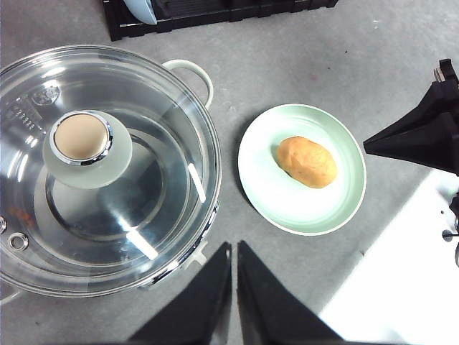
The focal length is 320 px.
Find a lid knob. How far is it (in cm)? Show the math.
Position in the image: (82, 136)
Opposite edges: (81, 112), (81, 164)
Span in pixels = 164 − 112 = 52 px
Physical span ≈ 4.3 cm
Distance from the camera = focal length × physical span ÷ span in pixels = 320 × 4.3 ÷ 52 = 26.5 cm
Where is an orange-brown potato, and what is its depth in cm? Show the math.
Position in the image: (308, 162)
Opposite edges: (279, 146), (335, 177)
Span in pixels = √((335 − 279)² + (177 − 146)²) = 64 px
Physical span ≈ 9.3 cm
Distance from the camera = focal length × physical span ÷ span in pixels = 320 × 9.3 ÷ 64 = 46.5 cm
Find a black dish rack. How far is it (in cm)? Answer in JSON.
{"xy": [174, 14], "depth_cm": 51.3}
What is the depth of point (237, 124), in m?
0.508
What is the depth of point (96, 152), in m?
0.256
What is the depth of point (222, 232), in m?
0.457
